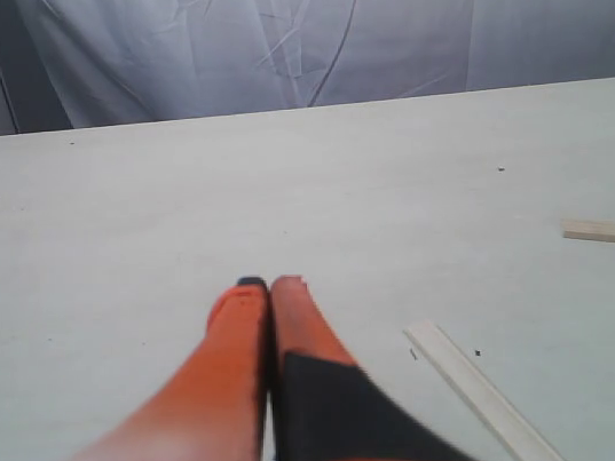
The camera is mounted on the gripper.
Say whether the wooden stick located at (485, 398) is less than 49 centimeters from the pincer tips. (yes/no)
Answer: yes
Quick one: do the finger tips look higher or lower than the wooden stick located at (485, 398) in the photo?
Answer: higher
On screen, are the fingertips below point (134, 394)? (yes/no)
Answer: no
